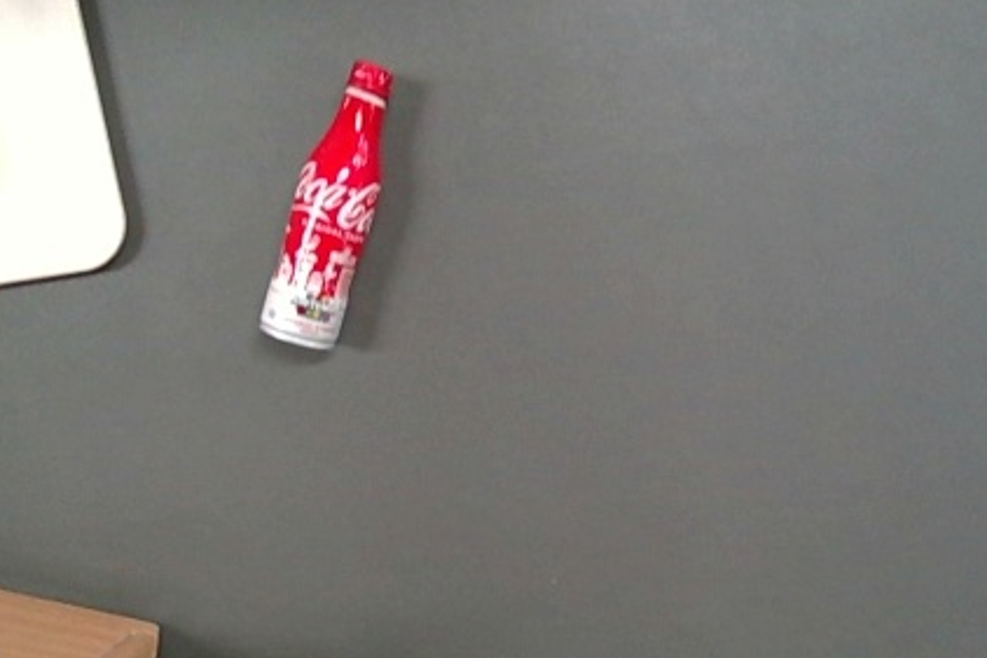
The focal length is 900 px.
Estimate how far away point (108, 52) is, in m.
0.610
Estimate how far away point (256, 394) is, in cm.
64.7
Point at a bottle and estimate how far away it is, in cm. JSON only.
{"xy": [337, 186], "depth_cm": 58.0}
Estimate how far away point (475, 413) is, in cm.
64.8
